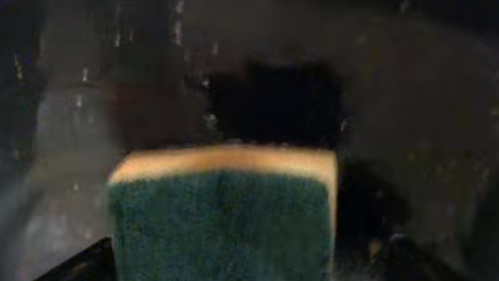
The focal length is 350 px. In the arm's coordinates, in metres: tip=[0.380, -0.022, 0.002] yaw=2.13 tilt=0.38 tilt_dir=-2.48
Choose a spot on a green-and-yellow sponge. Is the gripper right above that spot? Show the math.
Green-and-yellow sponge: pixel (220, 231)
Where the gripper would land: (251, 258)
Offset right in the image ~ -0.007 m
Offset up in the image ~ 0.014 m
Image right, in the arm's axes = (cos(yaw), sin(yaw)) = (cos(2.13), sin(2.13)) = (-0.531, 0.848)
Image up, in the arm's axes = (-sin(yaw), cos(yaw)) = (-0.848, -0.531)
Move = offset right * image right + offset up * image up = -0.007 * (-0.531, 0.848) + 0.014 * (-0.848, -0.531) = (-0.008, -0.013) m
Goal = tip + move = (0.380, -0.022) + (-0.008, -0.013) = (0.372, -0.035) m
Length of the move = sqrt((-0.008)**2 + (-0.013)**2) = 0.015 m
Lined up (within 0.02 m)? 0.015 < 0.02, so yes
